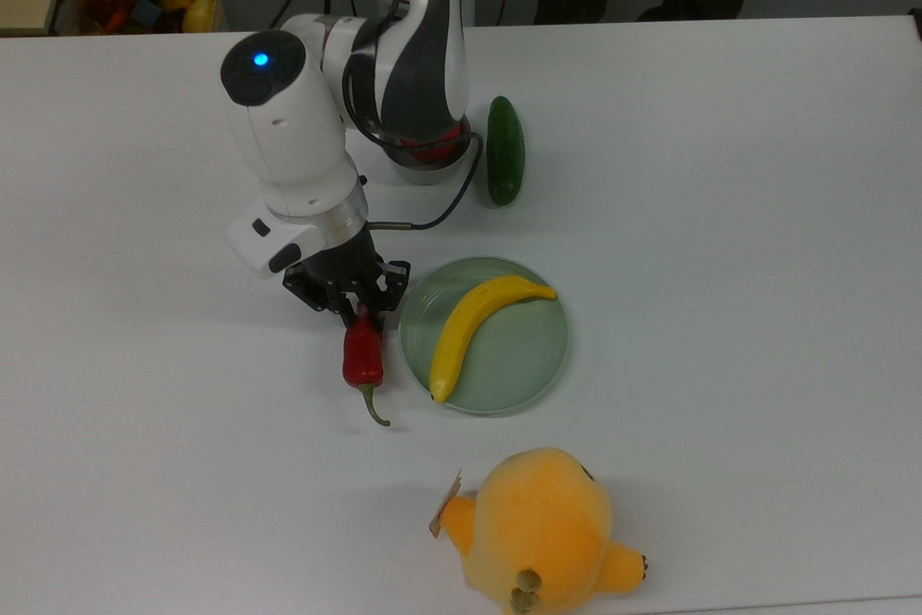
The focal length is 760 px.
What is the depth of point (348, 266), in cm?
73.8
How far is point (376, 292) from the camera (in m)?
0.84
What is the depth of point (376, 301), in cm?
82.9
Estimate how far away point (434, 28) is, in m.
0.63
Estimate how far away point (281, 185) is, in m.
0.64
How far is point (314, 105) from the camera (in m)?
0.59
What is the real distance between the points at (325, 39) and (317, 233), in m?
0.17
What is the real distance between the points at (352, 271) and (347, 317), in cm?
12.1
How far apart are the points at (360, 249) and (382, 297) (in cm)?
10.2
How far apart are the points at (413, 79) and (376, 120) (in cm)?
5.5
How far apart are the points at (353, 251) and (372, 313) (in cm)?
12.0
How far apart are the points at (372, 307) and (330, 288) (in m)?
0.06
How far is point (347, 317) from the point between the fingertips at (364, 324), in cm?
2.8
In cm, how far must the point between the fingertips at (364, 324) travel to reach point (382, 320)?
3.1
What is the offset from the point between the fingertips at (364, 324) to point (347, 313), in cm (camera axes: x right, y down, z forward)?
-1.6, -1.2, -2.6
